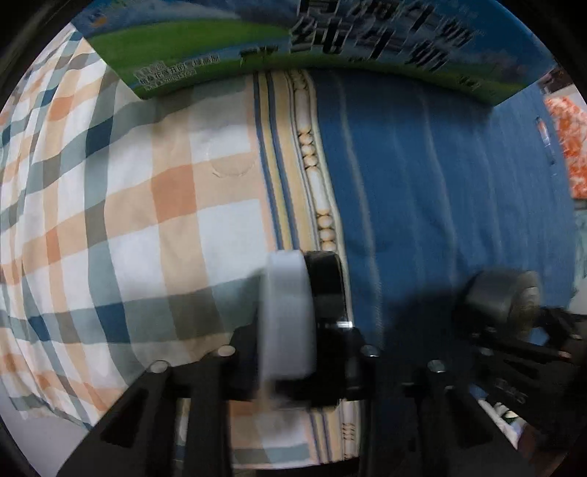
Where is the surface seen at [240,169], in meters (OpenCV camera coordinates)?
(-0.027, -0.039, 0.102)

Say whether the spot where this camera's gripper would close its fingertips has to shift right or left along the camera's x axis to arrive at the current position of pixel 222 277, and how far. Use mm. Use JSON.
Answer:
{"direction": "left", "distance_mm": 35}

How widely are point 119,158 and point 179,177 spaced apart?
0.049 meters

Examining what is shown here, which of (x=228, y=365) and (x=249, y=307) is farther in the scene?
(x=249, y=307)

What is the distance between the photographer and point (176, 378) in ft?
0.207

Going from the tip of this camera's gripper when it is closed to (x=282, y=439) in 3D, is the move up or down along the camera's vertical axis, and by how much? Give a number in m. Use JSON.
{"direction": "down", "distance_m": 0.092}

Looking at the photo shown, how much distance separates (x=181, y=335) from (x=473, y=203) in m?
0.195

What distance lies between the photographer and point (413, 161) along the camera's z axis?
109 mm

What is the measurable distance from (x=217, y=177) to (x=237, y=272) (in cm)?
4.7

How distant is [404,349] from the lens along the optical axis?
0.112 meters

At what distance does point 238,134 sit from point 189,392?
116 millimetres

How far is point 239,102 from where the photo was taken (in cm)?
9.8

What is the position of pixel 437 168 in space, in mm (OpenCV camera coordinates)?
(86, -49, 110)

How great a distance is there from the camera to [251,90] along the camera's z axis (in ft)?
0.319

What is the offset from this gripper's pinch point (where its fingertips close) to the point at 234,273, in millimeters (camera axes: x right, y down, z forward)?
(-29, -23, -26)

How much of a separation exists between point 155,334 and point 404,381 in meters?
0.122

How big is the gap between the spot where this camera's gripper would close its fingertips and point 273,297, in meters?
0.052

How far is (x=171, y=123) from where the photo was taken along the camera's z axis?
0.096 meters

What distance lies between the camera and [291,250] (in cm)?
10.6

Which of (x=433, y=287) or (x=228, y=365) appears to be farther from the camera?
(x=433, y=287)

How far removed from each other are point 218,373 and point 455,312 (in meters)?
0.137

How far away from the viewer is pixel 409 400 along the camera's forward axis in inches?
1.95

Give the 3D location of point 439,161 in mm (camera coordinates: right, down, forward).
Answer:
(89, -54, 110)

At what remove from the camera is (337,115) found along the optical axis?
104mm

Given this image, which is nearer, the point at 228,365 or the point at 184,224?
the point at 228,365
